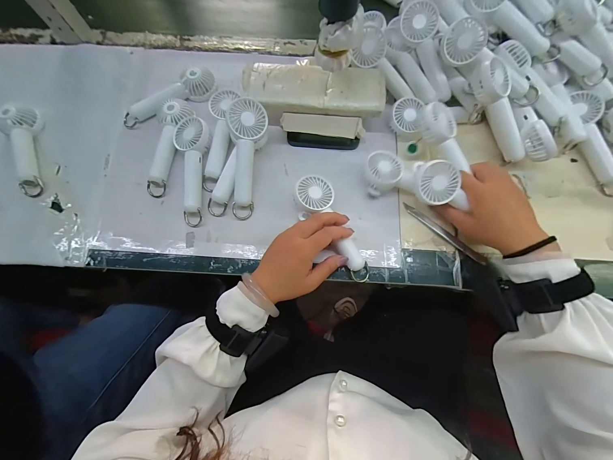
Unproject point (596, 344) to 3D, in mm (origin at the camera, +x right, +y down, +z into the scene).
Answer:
(271, 107, 241)

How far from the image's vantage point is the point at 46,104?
43.2 centimetres

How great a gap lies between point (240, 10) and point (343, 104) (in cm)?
35.4

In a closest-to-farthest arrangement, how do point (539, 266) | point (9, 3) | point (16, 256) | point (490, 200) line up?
point (539, 266) < point (490, 200) < point (16, 256) < point (9, 3)

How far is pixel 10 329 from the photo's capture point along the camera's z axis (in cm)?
51.0

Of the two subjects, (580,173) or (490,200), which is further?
(580,173)

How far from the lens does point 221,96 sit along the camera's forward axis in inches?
16.38

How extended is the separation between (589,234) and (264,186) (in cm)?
48.3

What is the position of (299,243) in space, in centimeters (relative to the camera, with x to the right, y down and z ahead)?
(-0.8, 1.7, 31.4)

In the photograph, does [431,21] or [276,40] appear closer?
[431,21]

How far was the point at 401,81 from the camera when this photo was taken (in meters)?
0.413

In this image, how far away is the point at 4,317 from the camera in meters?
0.504

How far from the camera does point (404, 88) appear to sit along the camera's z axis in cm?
41.5

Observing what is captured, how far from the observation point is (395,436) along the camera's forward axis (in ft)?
0.725

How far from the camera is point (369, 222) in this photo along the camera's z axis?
38.4 cm

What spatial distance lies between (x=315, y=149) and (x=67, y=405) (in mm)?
628

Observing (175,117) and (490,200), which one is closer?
(490,200)

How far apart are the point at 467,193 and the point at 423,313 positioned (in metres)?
0.273

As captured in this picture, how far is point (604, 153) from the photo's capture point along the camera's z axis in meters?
0.390

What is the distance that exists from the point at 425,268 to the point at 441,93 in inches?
10.87

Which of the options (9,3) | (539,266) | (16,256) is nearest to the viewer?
(539,266)

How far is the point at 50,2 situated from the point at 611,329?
2.844 feet

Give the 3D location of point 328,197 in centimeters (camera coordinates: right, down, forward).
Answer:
(3.1, -4.6, 36.8)
